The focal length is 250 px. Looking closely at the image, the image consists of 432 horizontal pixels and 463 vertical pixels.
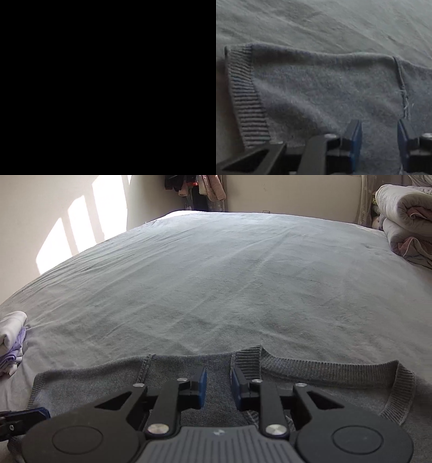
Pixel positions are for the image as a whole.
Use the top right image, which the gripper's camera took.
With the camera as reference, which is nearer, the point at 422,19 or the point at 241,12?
the point at 241,12

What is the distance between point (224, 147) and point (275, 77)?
0.229ft

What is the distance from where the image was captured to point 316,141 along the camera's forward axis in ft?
0.330

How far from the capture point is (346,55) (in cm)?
24.4

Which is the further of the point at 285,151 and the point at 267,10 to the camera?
the point at 267,10

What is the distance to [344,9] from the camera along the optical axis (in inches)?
13.62

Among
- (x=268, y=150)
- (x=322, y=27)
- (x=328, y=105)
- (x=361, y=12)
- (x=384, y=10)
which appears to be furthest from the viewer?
(x=384, y=10)

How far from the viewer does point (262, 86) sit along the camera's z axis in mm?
165

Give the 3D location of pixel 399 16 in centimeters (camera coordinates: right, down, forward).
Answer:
(14.6, -13.9, 46.1)

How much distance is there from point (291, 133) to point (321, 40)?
13.2cm

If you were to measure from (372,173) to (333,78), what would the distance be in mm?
90

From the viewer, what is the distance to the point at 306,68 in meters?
0.206

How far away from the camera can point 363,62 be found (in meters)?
0.253

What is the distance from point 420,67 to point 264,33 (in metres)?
0.201

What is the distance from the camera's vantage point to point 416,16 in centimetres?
53.2

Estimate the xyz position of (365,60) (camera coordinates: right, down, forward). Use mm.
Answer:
(42, -28, 254)

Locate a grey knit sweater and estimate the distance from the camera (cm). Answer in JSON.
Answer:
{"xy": [329, 85], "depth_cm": 20.7}

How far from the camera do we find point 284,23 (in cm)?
24.5
